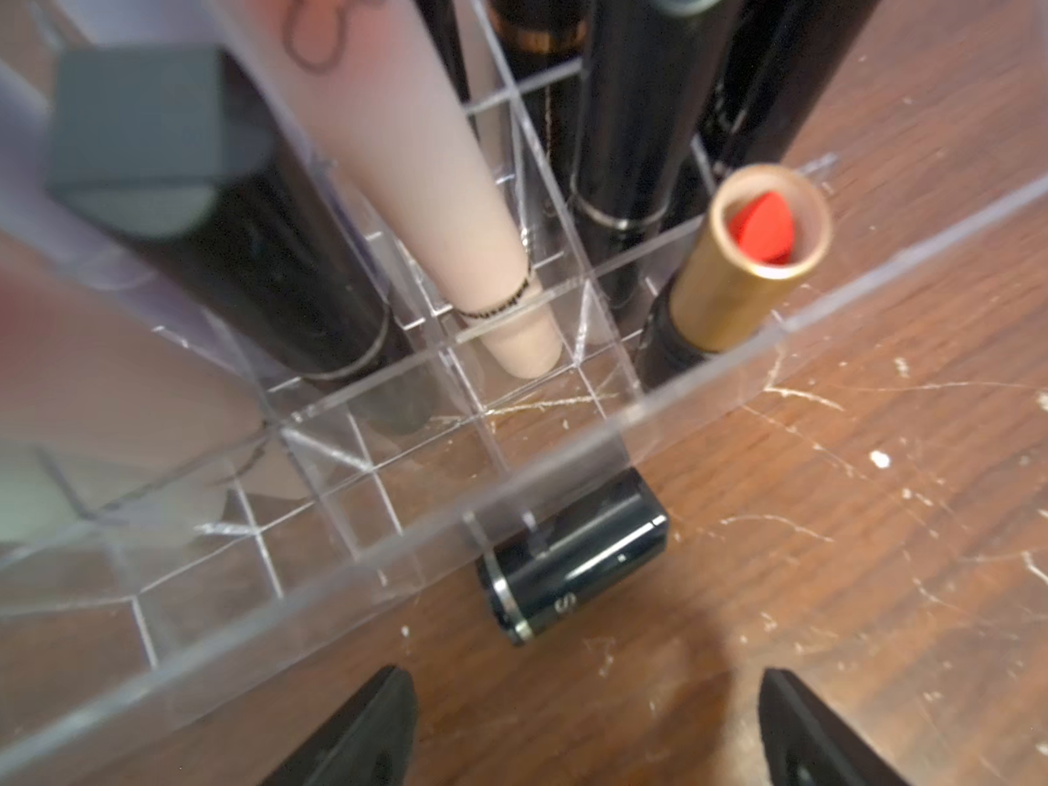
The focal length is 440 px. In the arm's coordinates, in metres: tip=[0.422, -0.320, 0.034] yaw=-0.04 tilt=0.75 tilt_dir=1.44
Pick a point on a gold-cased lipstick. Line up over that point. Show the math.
Gold-cased lipstick: pixel (735, 287)
Where the gripper would land: (578, 667)
Offset right in the image ~ 0.020 m
Offset up in the image ~ 0.059 m
Image right, in the arm's axes = (cos(yaw), sin(yaw)) = (cos(-0.04), sin(-0.04)) = (0.999, -0.040)
Image up, in the arm's axes = (-sin(yaw), cos(yaw)) = (0.040, 0.999)
Move = offset right * image right + offset up * image up = 0.020 * (0.999, -0.040) + 0.059 * (0.040, 0.999) = (0.022, 0.058) m
Goal = tip + move = (0.422, -0.320) + (0.022, 0.058) = (0.444, -0.262) m
Distance to move = sqrt(0.022**2 + 0.058**2) = 0.062 m
Lined up already (within 0.02 m)? 0.062 >= 0.02, so no
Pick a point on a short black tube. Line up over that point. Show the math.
Short black tube: pixel (574, 555)
Where the gripper would land: (578, 667)
Offset right in the image ~ -0.002 m
Offset up in the image ~ 0.024 m
Image right, in the arm's axes = (cos(yaw), sin(yaw)) = (cos(-0.04), sin(-0.04)) = (0.999, -0.040)
Image up, in the arm's axes = (-sin(yaw), cos(yaw)) = (0.040, 0.999)
Move = offset right * image right + offset up * image up = -0.002 * (0.999, -0.040) + 0.024 * (0.040, 0.999) = (-0.001, 0.024) m
Goal = tip + move = (0.422, -0.320) + (-0.001, 0.024) = (0.421, -0.296) m
Distance to move = sqrt((-0.001)**2 + 0.024**2) = 0.024 m
Lined up already (within 0.02 m)? 0.024 >= 0.02, so no
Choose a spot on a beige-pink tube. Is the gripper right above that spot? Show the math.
Beige-pink tube: pixel (428, 204)
Where the gripper would land: (578, 667)
Offset right in the image ~ -0.027 m
Offset up in the image ~ 0.071 m
Image right, in the arm's axes = (cos(yaw), sin(yaw)) = (cos(-0.04), sin(-0.04)) = (0.999, -0.040)
Image up, in the arm's axes = (-sin(yaw), cos(yaw)) = (0.040, 0.999)
Move = offset right * image right + offset up * image up = -0.027 * (0.999, -0.040) + 0.071 * (0.040, 0.999) = (-0.024, 0.072) m
Goal = tip + move = (0.422, -0.320) + (-0.024, 0.072) = (0.398, -0.248) m
Distance to move = sqrt((-0.024)**2 + 0.072**2) = 0.076 m
Lined up (within 0.02 m)? 0.076 >= 0.02, so no
